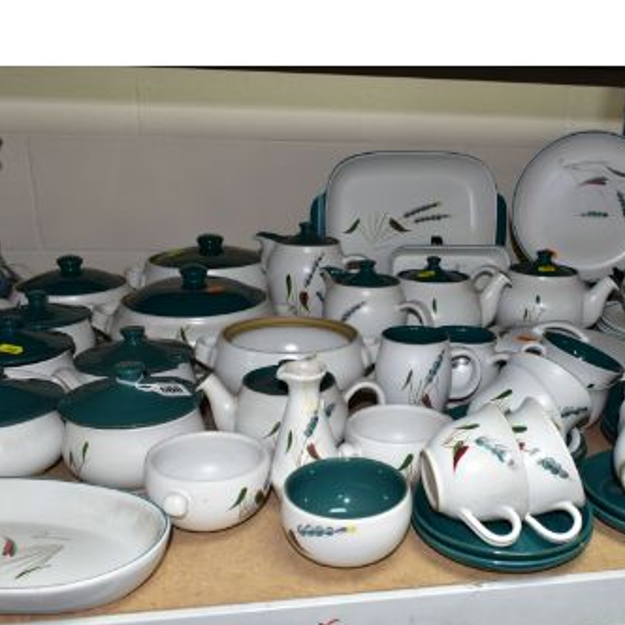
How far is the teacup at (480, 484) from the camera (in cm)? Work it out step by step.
Edge pixels: (493, 404), (494, 546)
Physical size: about 12.5 cm
Size in the image = sqrt((494 - 493)^2 + (546 - 404)^2) = 142 px
Focal length: about 680 px
Distance from the camera = focal length * physical size / size in the image = 680 * 12.5 / 142 = 59.9 cm
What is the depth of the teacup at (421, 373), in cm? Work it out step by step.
Edge pixels: (374, 369), (481, 369)
Physical size: about 12.6 cm
Size in the image = 481 - 374 = 107 px
Distance from the camera = focal length * physical size / size in the image = 680 * 12.6 / 107 = 80.1 cm
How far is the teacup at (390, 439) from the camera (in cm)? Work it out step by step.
Edge pixels: (350, 415), (424, 447)
Physical size: about 8.7 cm
Size in the image = sqrt((424 - 350)^2 + (447 - 415)^2) = 81 px
Distance from the camera = focal length * physical size / size in the image = 680 * 8.7 / 81 = 73.0 cm
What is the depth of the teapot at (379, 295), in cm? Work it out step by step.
Edge pixels: (323, 313), (431, 313)
Physical size: about 14.6 cm
Size in the image = 431 - 323 = 108 px
Distance from the camera = focal length * physical size / size in the image = 680 * 14.6 / 108 = 91.9 cm
